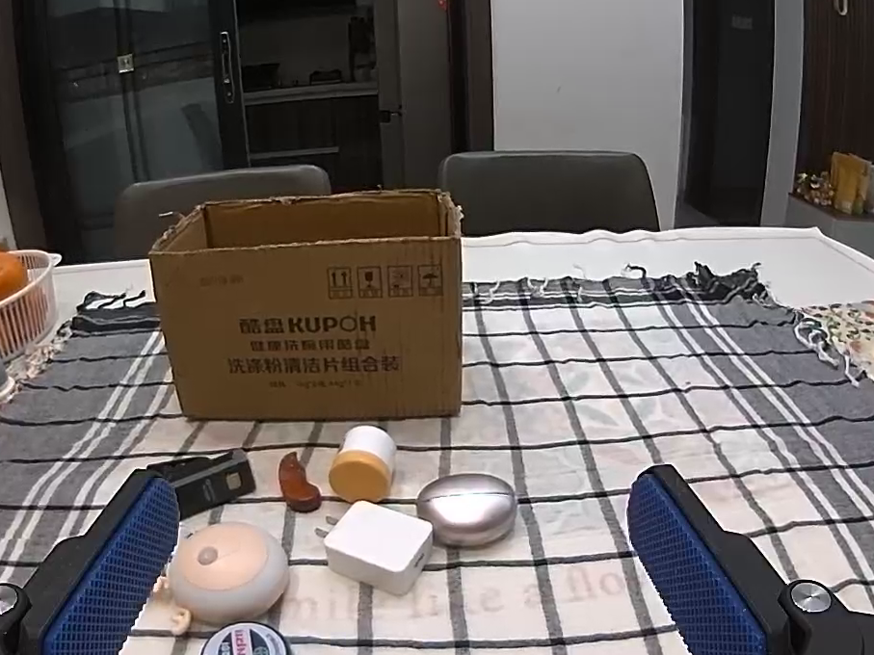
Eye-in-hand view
Q: If the arm carries something sideways from the pink round light to the white charger, which direction does it move across the picture, right or left?
A: right
Q: Which side edge, left or right, would the pink round light leave the frame through if it took the longest horizontal path out?
A: right
